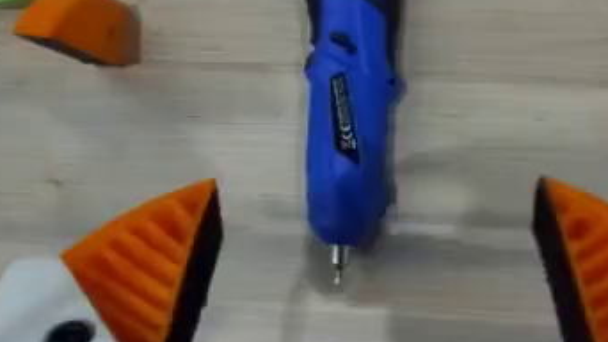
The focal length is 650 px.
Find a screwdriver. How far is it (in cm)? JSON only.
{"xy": [349, 65], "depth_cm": 36.4}
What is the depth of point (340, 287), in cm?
40.2
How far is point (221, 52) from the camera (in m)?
0.409
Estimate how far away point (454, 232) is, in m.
0.399
